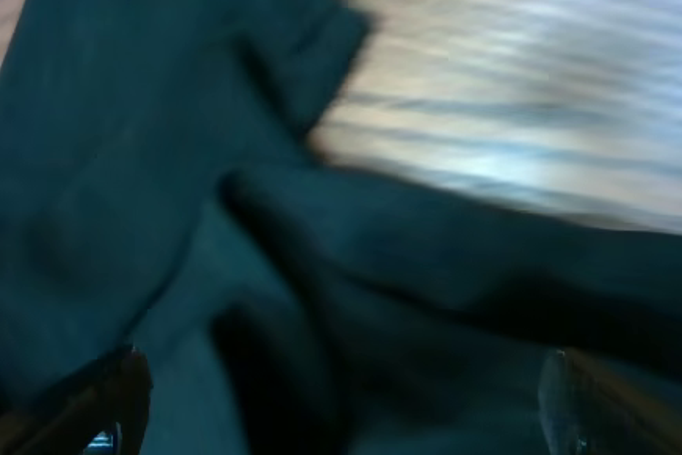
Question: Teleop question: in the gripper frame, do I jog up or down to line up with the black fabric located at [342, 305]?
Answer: down

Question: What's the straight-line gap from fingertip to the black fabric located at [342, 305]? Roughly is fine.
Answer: 8 centimetres

